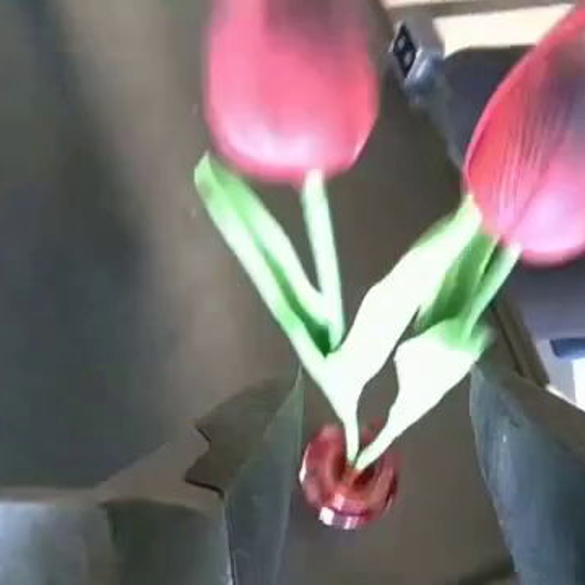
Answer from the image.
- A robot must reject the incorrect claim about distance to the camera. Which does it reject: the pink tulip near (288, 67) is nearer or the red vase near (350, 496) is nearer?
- The red vase is nearer.
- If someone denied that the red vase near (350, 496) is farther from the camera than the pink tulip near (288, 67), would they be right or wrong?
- Wrong.
